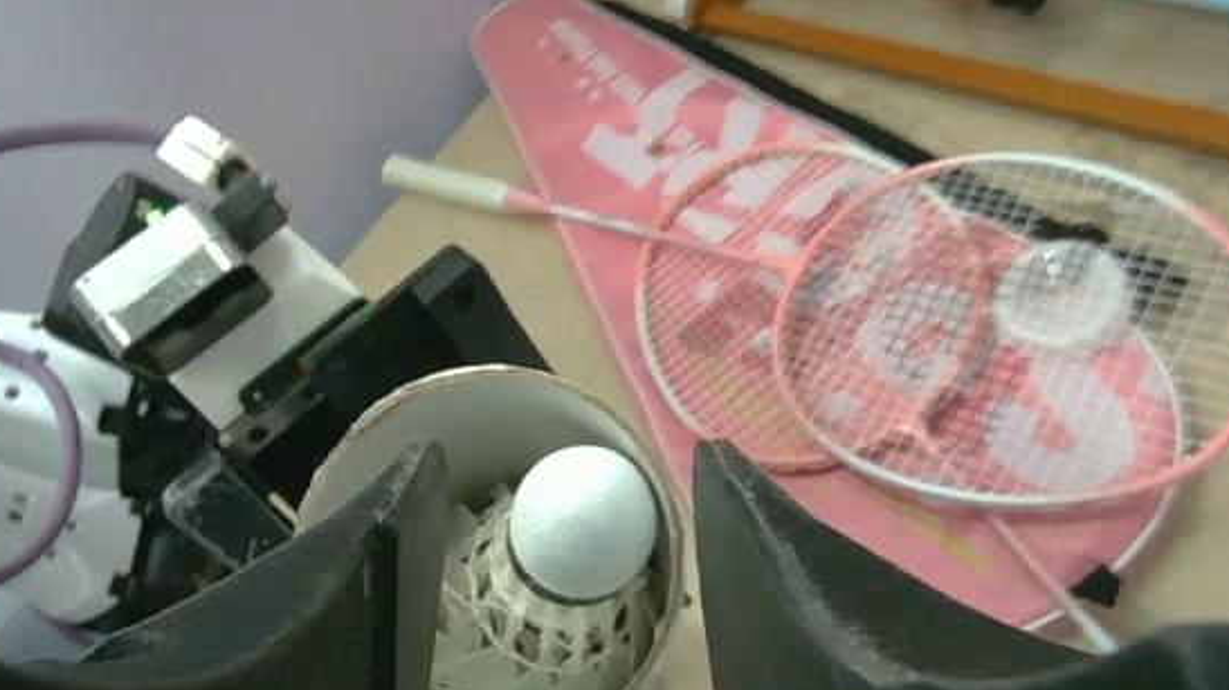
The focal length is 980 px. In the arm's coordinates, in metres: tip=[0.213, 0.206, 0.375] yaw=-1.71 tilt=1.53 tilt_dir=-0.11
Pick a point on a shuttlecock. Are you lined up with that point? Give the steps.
Shuttlecock: at (551, 610)
Where the gripper would land if lowered vertically: (606, 488)
Offset right in the picture ≈ -0.013 m
Offset up in the picture ≈ -0.017 m
Picture right, in the arm's axes = (cos(yaw), sin(yaw)) = (cos(-1.71), sin(-1.71)) = (-0.139, -0.990)
Picture up, in the arm's axes = (-sin(yaw), cos(yaw)) = (0.990, -0.139)
Move = offset right × picture right + offset up × picture up = -0.013 × (-0.139, -0.990) + (-0.017) × (0.990, -0.139) = (-0.015, 0.015) m
Target = tip + move = (0.213, 0.206) + (-0.015, 0.015) = (0.198, 0.221) m
Length of the move = √((-0.015)² + 0.015²) = 0.021 m
Lined up (within 0.02 m)? 0.021 ≥ 0.02, so no
